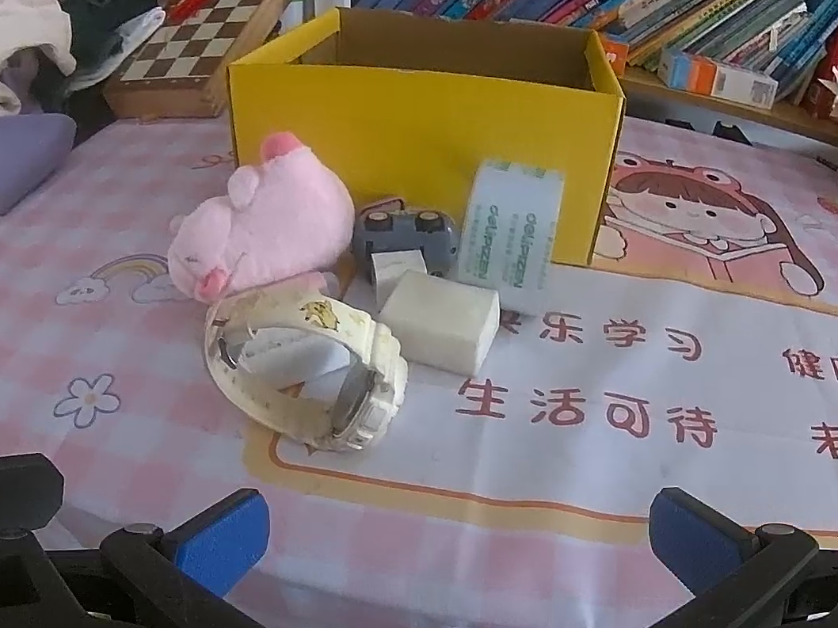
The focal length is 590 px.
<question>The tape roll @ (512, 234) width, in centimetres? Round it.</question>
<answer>approx. 4 centimetres</answer>
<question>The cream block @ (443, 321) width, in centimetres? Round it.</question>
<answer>approx. 6 centimetres</answer>
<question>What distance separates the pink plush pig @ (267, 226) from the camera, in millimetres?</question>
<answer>approx. 295 millimetres</answer>
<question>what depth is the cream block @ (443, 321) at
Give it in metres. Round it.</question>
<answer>approx. 0.29 metres</answer>
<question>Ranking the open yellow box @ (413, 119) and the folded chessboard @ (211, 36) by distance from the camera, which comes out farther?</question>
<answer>the folded chessboard</answer>
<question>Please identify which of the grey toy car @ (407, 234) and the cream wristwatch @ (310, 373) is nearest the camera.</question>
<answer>the cream wristwatch</answer>
